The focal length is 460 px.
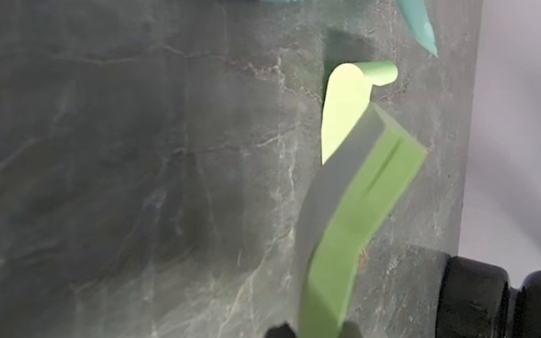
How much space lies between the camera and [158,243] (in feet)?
0.367

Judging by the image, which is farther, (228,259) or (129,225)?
(228,259)

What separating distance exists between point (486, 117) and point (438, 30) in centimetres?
23.1

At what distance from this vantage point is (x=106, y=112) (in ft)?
0.304

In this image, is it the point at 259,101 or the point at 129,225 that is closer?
the point at 129,225

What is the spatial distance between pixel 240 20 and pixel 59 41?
0.053m

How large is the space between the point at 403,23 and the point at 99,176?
19.8 centimetres

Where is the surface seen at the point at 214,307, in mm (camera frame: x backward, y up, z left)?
(-135, -34, 15)

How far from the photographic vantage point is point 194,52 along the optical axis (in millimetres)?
110

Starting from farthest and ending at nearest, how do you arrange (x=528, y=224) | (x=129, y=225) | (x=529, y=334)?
(x=528, y=224) > (x=529, y=334) > (x=129, y=225)

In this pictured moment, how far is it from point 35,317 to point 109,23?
5.2 cm

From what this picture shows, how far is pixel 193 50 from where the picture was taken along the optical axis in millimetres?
110

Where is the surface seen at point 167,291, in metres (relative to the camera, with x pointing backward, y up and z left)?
(-0.117, -0.026, 0.024)

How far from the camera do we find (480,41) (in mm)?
496

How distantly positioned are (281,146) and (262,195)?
0.054 ft

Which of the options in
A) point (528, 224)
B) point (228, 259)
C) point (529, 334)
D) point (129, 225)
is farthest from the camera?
point (528, 224)

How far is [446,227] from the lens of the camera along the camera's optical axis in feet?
1.370

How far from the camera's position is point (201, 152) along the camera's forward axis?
119 millimetres

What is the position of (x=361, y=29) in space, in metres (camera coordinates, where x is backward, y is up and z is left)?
(-0.194, 0.058, -0.040)

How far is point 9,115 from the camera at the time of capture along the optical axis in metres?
0.078

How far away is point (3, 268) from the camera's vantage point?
0.082m
